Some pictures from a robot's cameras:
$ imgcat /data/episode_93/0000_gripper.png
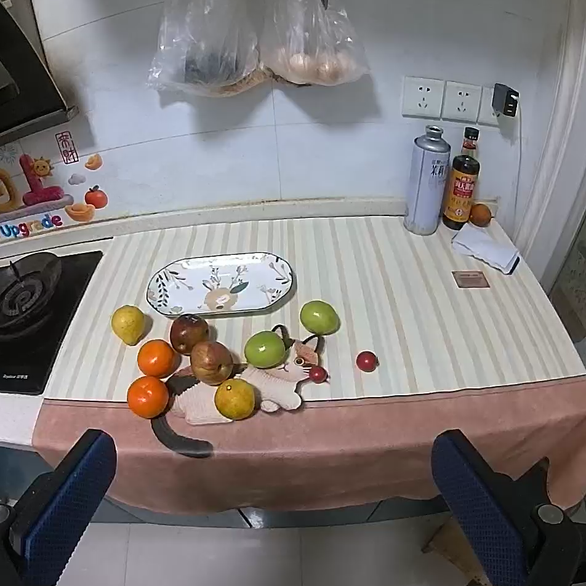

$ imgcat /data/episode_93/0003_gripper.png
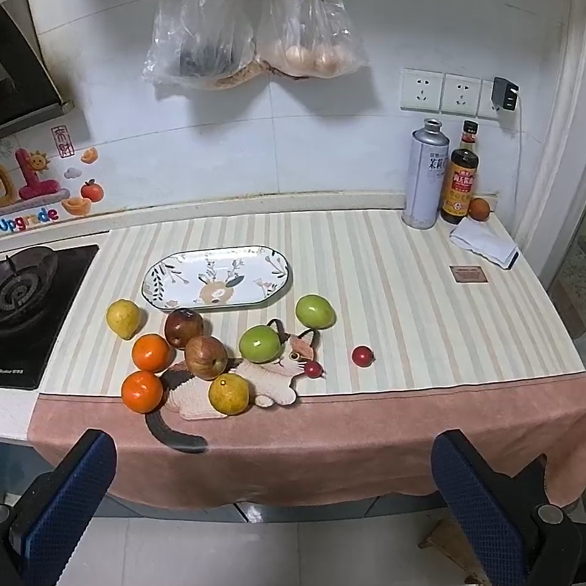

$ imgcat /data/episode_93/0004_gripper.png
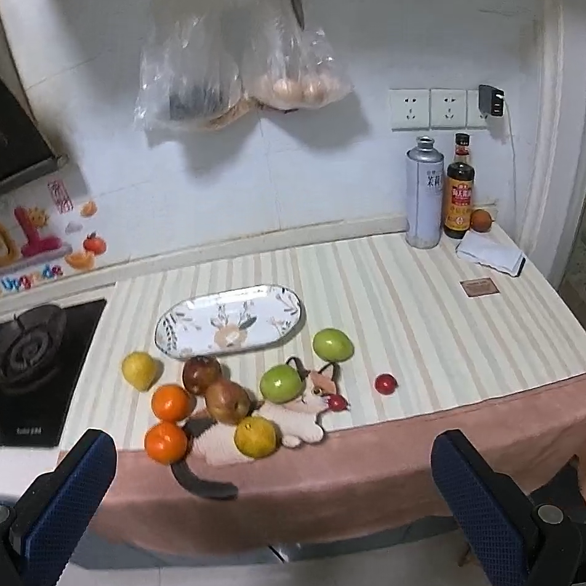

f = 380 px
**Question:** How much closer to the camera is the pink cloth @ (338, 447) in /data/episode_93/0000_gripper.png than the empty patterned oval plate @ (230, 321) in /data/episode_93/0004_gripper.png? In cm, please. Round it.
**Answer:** 22 cm

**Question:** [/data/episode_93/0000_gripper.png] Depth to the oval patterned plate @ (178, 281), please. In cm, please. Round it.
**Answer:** 76 cm

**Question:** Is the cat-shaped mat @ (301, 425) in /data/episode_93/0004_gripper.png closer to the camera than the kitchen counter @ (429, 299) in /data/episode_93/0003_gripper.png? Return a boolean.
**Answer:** true

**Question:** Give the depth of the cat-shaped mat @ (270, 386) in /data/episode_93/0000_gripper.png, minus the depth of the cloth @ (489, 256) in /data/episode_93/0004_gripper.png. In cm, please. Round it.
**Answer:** -14 cm

